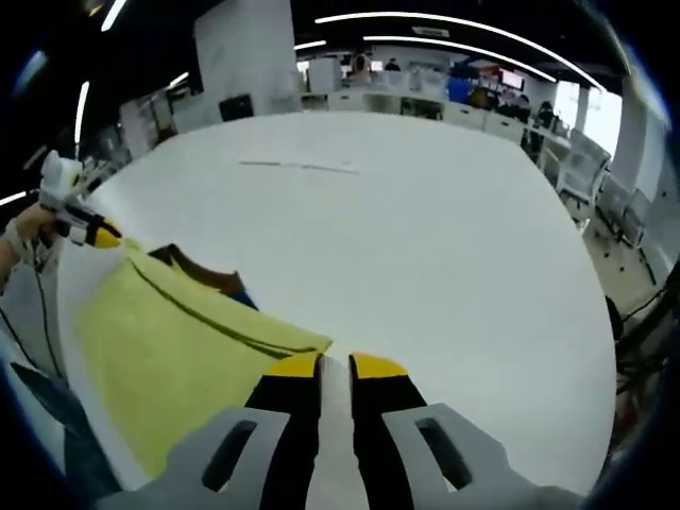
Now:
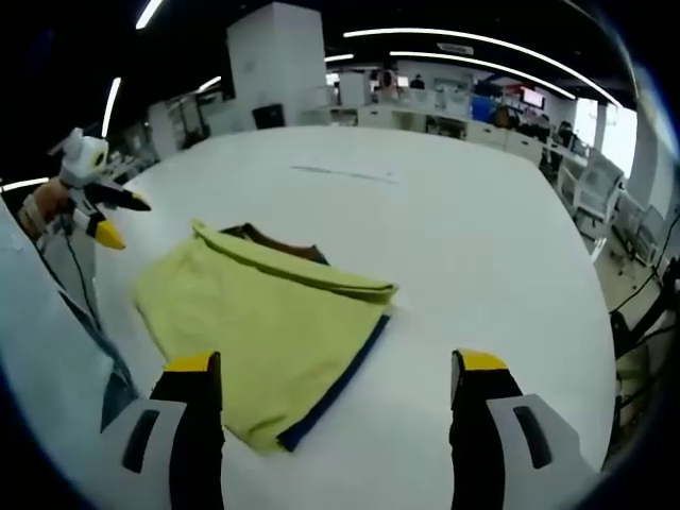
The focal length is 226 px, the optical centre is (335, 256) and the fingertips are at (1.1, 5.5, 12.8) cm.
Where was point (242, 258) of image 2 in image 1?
[163, 292]
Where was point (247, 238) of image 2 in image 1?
[172, 262]
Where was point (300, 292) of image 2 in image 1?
[212, 341]
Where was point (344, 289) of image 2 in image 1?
[252, 343]
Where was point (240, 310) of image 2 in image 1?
[156, 357]
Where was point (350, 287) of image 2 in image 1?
[256, 342]
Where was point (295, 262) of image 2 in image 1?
[209, 302]
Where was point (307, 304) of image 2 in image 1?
[219, 356]
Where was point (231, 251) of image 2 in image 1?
[153, 282]
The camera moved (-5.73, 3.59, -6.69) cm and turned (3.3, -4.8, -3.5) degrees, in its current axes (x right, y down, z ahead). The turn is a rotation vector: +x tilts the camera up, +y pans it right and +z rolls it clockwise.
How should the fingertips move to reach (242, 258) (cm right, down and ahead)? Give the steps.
Match in image 1: (163, 292)
Lens distortion: too large to triangulate
Estimated depth ≈ 27.4 cm
Right of the camera ≈ -11.9 cm
Down from the camera ≈ 0.3 cm
Offset = (right, down, depth) - fingertips = (-11.9, 0.3, 27.4) - (1.1, 5.5, 12.8) = (-13.0, -5.2, 14.6) cm
Between the fingers? no
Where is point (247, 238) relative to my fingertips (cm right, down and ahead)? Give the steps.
Match in image 1: (172, 262)
Lens distortion: too large to triangulate
Estimated depth ≈ 31.8 cm
Right of the camera ≈ -13.2 cm
Down from the camera ≈ -2.6 cm
Offset = (right, down, depth) - fingertips = (-13.2, -2.6, 31.8) - (1.1, 5.5, 12.8) = (-14.3, -8.1, 19.0) cm
Between the fingers? no
